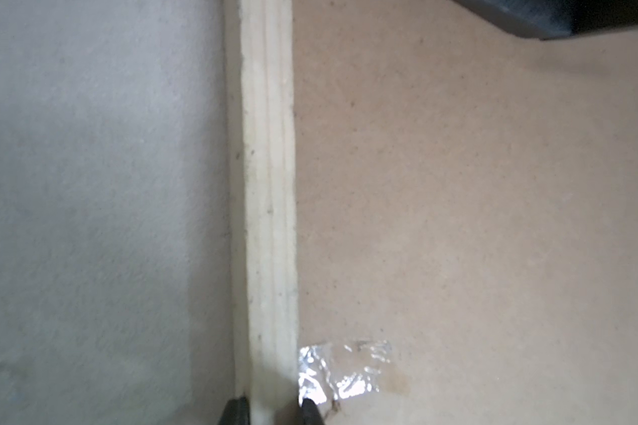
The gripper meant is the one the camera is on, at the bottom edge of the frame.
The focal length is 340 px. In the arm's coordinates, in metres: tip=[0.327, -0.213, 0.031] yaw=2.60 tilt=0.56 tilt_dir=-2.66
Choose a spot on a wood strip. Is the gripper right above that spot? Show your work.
Wood strip: pixel (257, 6)
Spot straight below the gripper: (269, 420)
Offset right in the image ≈ -0.006 m
Offset up in the image ≈ 0.103 m
Image right, in the arm's axes = (cos(yaw), sin(yaw)) = (cos(2.60), sin(2.60)) = (-0.857, 0.516)
Image up, in the arm's axes = (-sin(yaw), cos(yaw)) = (-0.516, -0.857)
Move = offset right × image right + offset up × image up = -0.006 × (-0.857, 0.516) + 0.103 × (-0.516, -0.857) = (-0.048, -0.091) m
Target = tip + move = (0.327, -0.213) + (-0.048, -0.091) = (0.279, -0.304) m
Distance to move = √((-0.048)² + (-0.091)²) = 0.103 m
Lined up (within 0.02 m)? 0.103 ≥ 0.02, so no
